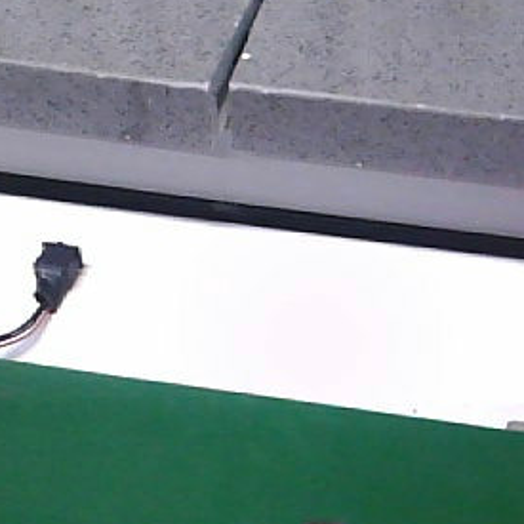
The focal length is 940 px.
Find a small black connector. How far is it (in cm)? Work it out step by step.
Position in the image: (60, 263)
Edges: (40, 302), (68, 245)
Span in the image = sqrt((68 - 40)^2 + (302 - 245)^2) = 64 px
Real span: about 3.6 cm
Distance from the camera = focal length * real span / span in the image = 940 * 3.6 / 64 = 52.9 cm
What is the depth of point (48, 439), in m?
0.350
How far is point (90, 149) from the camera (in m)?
0.524
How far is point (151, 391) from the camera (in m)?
0.364
